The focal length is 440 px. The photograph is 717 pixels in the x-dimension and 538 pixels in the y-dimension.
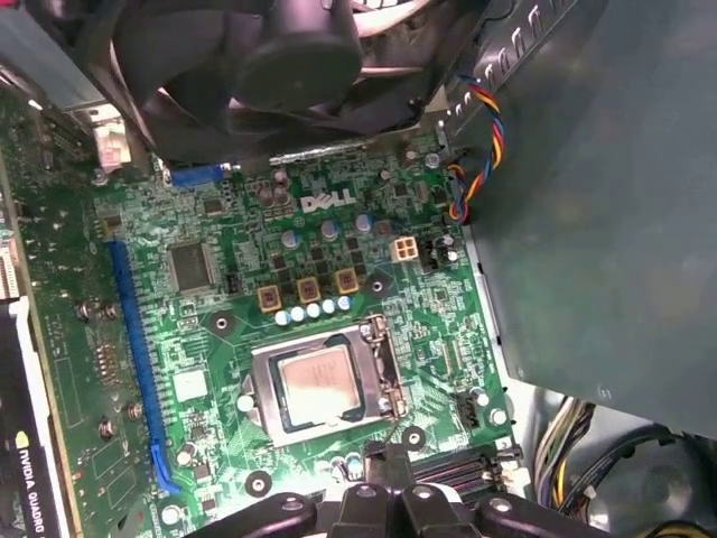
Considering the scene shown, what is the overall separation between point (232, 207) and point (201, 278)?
36 mm

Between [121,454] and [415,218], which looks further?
[415,218]

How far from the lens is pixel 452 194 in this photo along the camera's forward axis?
22.7 centimetres

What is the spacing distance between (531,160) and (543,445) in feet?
0.462

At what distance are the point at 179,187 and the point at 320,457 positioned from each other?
0.143 metres

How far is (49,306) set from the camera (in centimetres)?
13.4

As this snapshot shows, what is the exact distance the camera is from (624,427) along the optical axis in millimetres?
240

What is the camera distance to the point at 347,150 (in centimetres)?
22.0

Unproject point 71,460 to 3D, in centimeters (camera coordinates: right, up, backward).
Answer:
(-8.4, -5.4, -12.8)

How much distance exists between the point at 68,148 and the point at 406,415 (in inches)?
7.25

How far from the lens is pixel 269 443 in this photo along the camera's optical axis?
0.203 meters

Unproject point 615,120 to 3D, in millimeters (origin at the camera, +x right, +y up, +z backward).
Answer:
(73, 44, -124)

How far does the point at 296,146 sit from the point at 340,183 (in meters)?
0.052

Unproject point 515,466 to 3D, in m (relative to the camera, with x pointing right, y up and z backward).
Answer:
(0.073, -0.090, -0.206)

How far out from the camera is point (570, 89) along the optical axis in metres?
0.139

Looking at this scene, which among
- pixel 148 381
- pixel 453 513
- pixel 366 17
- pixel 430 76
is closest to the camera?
pixel 453 513

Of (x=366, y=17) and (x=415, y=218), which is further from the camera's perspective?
(x=415, y=218)

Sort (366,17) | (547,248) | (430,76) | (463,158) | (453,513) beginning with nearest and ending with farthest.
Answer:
1. (453,513)
2. (366,17)
3. (430,76)
4. (547,248)
5. (463,158)

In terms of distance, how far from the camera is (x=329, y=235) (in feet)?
0.683

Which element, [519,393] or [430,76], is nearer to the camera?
[430,76]

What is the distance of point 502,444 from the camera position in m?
0.218

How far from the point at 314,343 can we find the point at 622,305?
0.125m

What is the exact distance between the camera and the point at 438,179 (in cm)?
22.7
